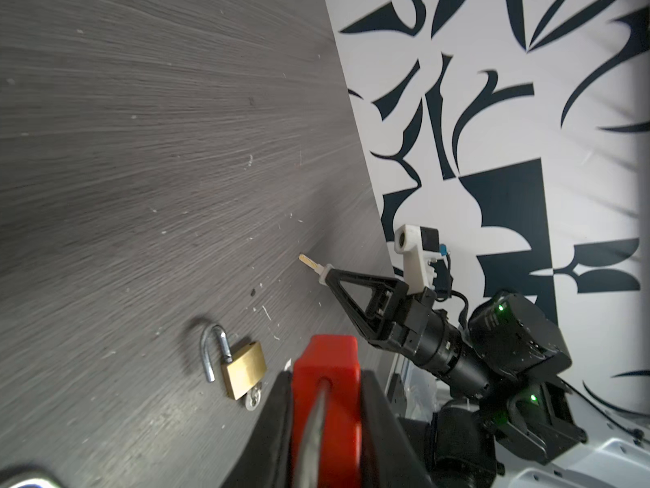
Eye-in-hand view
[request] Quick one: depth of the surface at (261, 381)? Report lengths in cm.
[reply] That's 24.3 centimeters.
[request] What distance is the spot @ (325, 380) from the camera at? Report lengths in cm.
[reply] The spot @ (325, 380) sits about 8.2 centimeters away.
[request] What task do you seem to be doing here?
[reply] You seem to be handling a red object near an open padlock, with a second robot arm close by, though the exact goal isn't clear.
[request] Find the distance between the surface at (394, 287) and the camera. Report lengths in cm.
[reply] 29.3 centimeters or so.
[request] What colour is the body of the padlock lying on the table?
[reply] The padlock's body is a brassy gold colour.
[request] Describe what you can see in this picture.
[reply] A gripper holds a red object above a grey, wood-grained surface where a brass padlock lies with its shackle open, while another black robot arm reaches in from the right in front of a white wall with dark patterns.
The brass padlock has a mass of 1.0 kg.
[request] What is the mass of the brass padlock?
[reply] The brass padlock has a mass of 1.0 kg.
